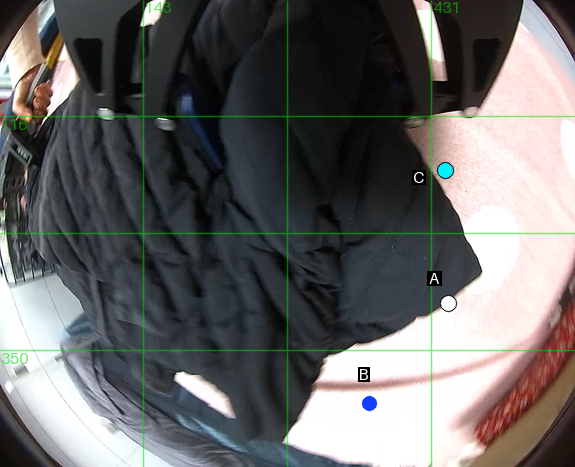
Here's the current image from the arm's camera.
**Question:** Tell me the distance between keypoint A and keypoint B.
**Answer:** Roughly 12.3 cm

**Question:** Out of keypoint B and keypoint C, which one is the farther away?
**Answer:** Keypoint B

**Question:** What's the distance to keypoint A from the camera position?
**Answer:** Roughly 12.4 cm

